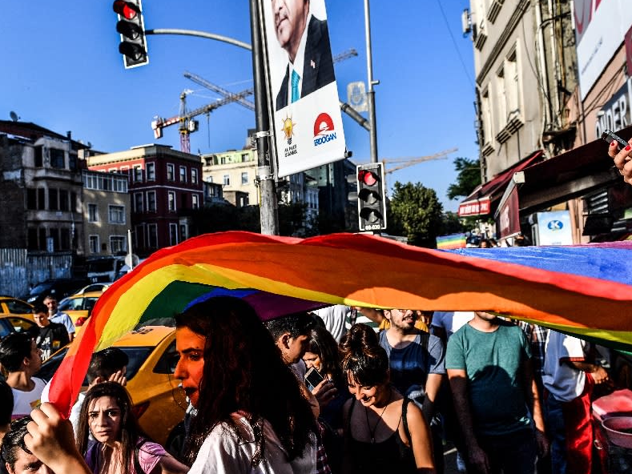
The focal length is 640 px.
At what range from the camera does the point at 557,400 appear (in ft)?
18.7

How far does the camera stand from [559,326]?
2.06 meters

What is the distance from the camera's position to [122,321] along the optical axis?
8.92ft

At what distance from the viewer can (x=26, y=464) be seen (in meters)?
2.92

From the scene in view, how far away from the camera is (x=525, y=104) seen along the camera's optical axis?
15074 millimetres

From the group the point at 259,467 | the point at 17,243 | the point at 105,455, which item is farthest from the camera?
the point at 17,243

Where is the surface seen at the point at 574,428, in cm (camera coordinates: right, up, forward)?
(220, -163, 552)

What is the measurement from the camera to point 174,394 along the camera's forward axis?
6831 mm

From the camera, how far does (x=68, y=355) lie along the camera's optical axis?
2451 mm

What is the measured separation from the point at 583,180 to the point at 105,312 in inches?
301

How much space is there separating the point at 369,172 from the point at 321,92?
10.6 ft

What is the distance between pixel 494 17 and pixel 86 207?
4528 cm

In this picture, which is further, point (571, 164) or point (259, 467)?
point (571, 164)

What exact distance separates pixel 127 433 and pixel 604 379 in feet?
14.5

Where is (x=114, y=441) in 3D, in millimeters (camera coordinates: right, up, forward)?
(-1098, -1117, 3443)

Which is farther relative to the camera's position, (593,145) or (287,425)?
(593,145)

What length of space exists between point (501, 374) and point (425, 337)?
1019 mm

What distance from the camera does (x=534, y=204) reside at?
1090 centimetres

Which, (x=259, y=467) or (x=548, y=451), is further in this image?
(x=548, y=451)

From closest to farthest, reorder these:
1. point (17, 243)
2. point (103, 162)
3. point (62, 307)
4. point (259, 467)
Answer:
point (259, 467) < point (62, 307) < point (17, 243) < point (103, 162)

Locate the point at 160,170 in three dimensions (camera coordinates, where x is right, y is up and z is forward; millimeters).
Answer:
(-16035, 6901, 65125)

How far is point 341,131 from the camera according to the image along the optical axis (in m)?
6.32

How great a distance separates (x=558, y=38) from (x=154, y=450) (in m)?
11.5
